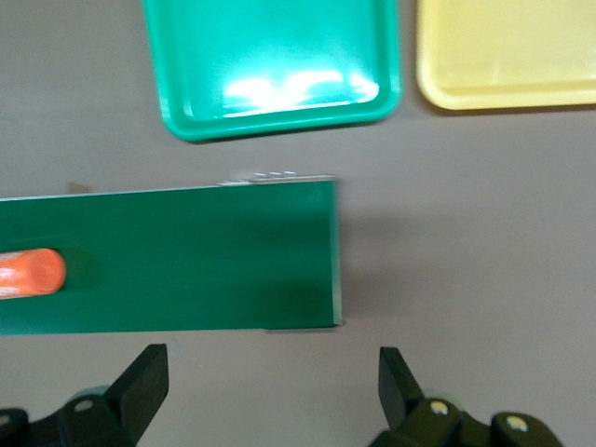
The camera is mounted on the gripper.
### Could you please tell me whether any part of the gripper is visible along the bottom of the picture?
Yes, two black gripper fingers are visible there.

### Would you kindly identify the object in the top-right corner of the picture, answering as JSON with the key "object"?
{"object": "pale yellow tray"}

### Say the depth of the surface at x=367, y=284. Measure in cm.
43.2 centimetres.

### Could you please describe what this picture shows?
A black two-fingered gripper is seen over a grey surface with a dark-green belt-like strip holding a rounded orange object, and a green tray and a pale yellow tray lie beyond it.

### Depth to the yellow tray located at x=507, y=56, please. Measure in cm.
37.3 centimetres.

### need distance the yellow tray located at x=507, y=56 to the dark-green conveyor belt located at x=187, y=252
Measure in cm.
38.9 centimetres.

